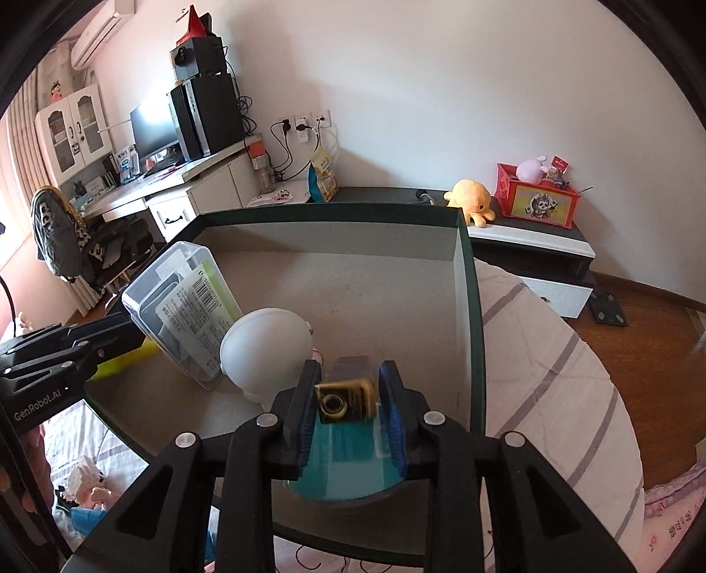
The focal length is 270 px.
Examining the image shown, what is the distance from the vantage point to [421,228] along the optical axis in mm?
220

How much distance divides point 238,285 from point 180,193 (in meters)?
0.83

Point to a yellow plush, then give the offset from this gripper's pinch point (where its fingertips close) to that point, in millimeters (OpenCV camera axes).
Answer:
(470, 198), offset (412, -388, 679)

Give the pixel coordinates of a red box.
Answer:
[535, 198]

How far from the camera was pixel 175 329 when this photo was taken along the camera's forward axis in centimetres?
13.3

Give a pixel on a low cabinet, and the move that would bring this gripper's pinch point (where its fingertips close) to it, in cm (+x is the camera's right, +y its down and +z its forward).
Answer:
[542, 251], offset (67.4, -21.3, 62.7)

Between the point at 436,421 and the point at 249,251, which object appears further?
the point at 249,251

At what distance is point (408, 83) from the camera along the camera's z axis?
790mm

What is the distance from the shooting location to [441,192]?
1.03 metres

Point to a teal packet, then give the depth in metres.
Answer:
(349, 459), 0.096 metres

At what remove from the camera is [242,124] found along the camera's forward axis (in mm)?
994

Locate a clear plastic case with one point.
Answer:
[185,304]

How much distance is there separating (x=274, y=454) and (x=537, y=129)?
127.8cm

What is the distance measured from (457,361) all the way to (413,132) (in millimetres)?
1085

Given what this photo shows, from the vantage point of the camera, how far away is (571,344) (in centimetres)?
15.3

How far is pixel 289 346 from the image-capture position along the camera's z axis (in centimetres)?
11.6

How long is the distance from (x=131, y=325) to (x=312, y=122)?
3.909ft

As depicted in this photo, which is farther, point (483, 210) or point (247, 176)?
point (247, 176)

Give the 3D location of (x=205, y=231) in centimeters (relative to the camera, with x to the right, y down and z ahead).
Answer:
(-16.2, -8.1, 27.4)

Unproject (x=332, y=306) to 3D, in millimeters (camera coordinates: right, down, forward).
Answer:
(-12, 4, 213)

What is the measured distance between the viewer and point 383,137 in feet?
3.24

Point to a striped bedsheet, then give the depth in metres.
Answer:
[551,374], 0.141 metres

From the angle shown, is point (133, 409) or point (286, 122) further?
point (286, 122)
